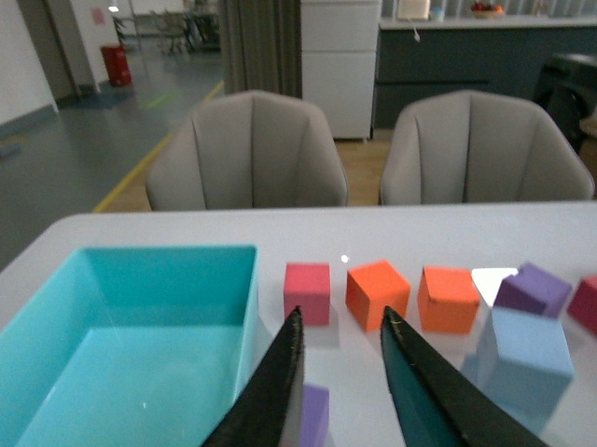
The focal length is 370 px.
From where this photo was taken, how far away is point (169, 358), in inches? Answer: 17.4
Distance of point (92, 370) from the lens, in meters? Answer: 0.430
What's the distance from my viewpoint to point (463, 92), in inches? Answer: 36.2
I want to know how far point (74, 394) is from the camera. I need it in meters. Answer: 0.404
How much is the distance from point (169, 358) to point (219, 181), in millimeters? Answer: 569
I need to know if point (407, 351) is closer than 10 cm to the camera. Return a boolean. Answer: true
